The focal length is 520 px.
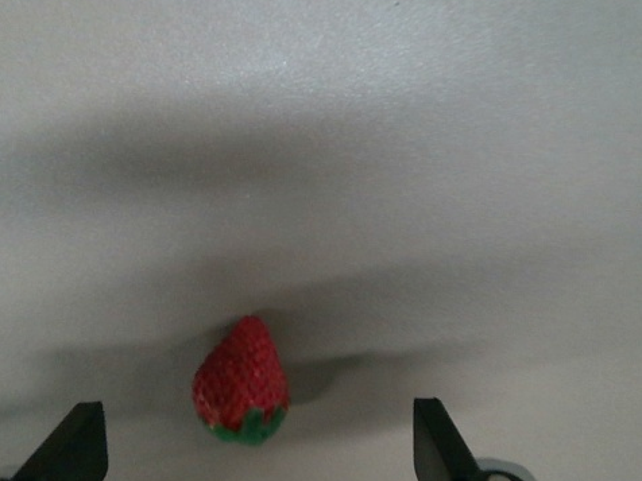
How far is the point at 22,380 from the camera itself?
0.17 metres

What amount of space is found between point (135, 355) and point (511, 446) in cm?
13.8

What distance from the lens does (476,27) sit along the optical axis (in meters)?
0.16

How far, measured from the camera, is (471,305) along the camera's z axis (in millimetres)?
180

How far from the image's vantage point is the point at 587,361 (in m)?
0.19

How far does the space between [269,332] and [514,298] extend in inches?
3.29

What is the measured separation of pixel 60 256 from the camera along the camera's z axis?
166 mm

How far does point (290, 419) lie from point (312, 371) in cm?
2.0

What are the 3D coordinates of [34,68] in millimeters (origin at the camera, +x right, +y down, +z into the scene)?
(-88, -53, 152)

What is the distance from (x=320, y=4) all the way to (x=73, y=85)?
79 millimetres

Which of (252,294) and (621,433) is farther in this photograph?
(621,433)

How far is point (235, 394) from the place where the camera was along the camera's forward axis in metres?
0.16

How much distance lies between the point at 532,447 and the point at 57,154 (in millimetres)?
192

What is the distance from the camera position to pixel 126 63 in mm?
154

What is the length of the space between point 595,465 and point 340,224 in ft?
0.43

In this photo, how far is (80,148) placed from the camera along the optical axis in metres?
0.16

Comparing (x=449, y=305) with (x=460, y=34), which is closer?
(x=460, y=34)

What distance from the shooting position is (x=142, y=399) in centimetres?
18.0

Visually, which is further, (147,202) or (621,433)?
(621,433)

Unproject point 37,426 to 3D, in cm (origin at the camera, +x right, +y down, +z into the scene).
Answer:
(-10.0, 6.5, 18.0)

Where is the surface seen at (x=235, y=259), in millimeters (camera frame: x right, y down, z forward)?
(-28, 6, 171)
